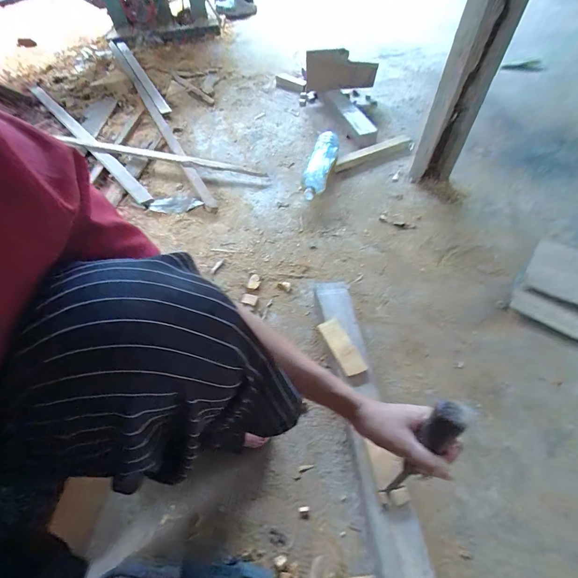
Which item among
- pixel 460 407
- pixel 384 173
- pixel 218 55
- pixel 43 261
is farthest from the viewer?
pixel 218 55

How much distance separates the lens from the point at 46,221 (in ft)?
0.595

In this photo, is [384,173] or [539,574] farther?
[384,173]

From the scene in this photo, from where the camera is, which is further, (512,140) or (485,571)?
(512,140)

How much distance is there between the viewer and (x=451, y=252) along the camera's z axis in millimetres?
780

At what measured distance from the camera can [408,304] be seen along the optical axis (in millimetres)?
687

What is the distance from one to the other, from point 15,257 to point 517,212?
109.2 centimetres

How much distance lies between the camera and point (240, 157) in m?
1.087

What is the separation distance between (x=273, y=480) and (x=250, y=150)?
1.051 meters

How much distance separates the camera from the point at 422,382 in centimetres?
59.1

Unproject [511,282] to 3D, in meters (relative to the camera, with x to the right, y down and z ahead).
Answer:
(0.522, -0.016, 0.703)

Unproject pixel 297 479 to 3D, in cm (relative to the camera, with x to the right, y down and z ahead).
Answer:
(1.5, 32.2, 50.8)

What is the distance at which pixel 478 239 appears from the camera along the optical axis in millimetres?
811

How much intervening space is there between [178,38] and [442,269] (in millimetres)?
2091

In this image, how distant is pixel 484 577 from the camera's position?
426 millimetres

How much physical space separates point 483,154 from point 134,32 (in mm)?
2294

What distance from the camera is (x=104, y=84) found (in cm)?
149.8

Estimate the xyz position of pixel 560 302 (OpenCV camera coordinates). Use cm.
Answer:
(60.1, 3.1, 66.4)

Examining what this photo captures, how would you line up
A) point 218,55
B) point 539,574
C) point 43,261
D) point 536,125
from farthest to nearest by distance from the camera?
point 218,55
point 536,125
point 539,574
point 43,261

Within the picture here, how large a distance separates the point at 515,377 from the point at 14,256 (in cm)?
75.2

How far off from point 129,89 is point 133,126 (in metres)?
0.354

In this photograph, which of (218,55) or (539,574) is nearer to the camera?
(539,574)

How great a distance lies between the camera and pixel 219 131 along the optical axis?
47.67 inches
